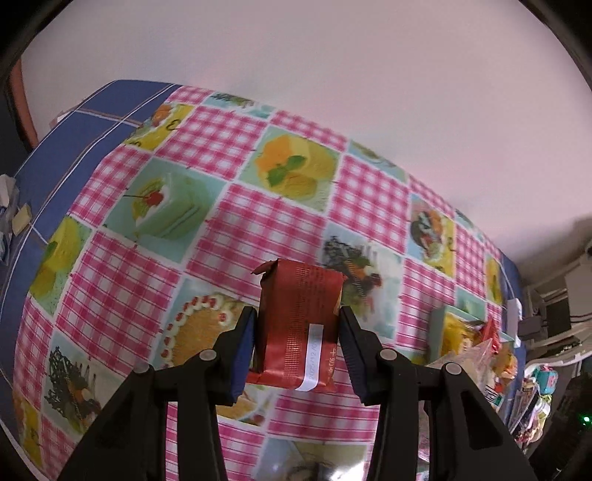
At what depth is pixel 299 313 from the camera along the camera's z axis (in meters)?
0.104

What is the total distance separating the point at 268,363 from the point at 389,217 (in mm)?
280

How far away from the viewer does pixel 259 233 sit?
244 millimetres

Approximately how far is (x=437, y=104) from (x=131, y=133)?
46.9 cm

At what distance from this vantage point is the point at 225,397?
0.195 feet

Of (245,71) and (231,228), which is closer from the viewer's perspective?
(231,228)

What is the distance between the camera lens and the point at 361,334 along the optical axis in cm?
8.8

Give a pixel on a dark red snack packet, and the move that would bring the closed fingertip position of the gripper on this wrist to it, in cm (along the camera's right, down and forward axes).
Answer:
(298,326), offset (0.2, -0.1, -2.8)

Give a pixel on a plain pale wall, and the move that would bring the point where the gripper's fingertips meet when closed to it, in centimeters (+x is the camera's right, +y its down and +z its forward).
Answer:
[333, 74], offset (5.7, -29.9, 12.5)

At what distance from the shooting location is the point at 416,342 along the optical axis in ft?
0.811

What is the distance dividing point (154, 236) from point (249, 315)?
0.168 metres

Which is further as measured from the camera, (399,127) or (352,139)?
(352,139)

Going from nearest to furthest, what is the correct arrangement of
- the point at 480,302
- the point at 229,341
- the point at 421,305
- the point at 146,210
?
1. the point at 229,341
2. the point at 146,210
3. the point at 421,305
4. the point at 480,302

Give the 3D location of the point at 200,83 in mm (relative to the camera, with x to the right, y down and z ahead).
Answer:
(-174, -313, 304)

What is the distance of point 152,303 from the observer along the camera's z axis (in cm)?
18.2

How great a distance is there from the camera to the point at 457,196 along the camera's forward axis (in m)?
0.359

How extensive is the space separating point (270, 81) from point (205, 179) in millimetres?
202

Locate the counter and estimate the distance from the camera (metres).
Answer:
(259,222), 0.249 metres

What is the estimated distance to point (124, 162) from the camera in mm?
224

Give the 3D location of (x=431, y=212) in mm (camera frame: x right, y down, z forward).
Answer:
(237, -72, 339)
